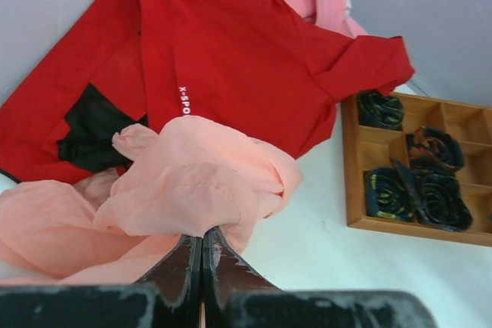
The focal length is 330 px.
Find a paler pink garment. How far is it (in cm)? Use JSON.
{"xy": [219, 179], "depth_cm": 14.5}
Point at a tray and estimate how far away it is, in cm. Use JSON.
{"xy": [486, 128], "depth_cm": 59.7}
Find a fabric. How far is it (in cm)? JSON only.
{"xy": [281, 67], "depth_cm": 43.8}
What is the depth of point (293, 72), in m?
0.440
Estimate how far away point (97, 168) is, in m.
0.480
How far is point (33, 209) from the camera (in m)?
0.458
